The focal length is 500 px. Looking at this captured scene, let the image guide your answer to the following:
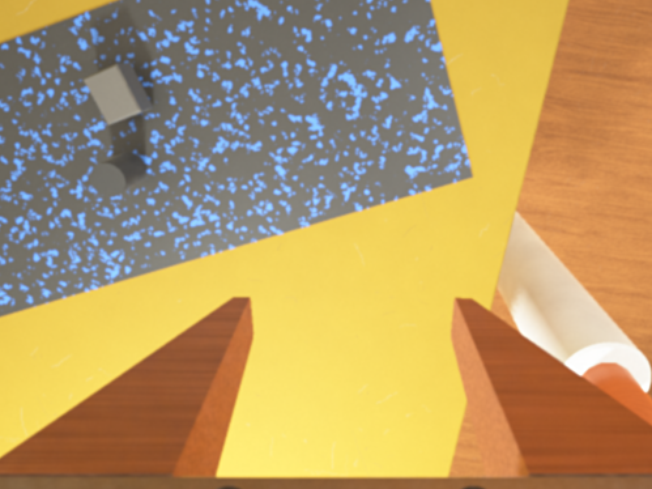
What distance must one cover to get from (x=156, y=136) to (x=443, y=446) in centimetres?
41.7

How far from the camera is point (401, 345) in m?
0.491

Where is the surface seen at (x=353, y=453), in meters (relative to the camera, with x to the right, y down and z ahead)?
(0.030, 0.222, 0.545)

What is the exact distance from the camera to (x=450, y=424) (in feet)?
1.716

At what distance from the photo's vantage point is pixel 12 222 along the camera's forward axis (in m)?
0.468

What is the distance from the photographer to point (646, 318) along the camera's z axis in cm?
130.1

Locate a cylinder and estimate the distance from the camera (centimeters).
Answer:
[118, 174], 40.0 centimeters

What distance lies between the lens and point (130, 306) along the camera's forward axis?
494 millimetres

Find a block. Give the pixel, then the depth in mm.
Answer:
(118,92), 391 mm

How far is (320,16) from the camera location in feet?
1.256

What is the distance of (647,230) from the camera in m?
1.209

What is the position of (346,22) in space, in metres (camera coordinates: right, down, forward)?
(0.016, -0.170, 0.383)

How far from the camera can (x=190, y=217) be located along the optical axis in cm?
45.4

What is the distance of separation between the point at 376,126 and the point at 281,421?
1.049ft
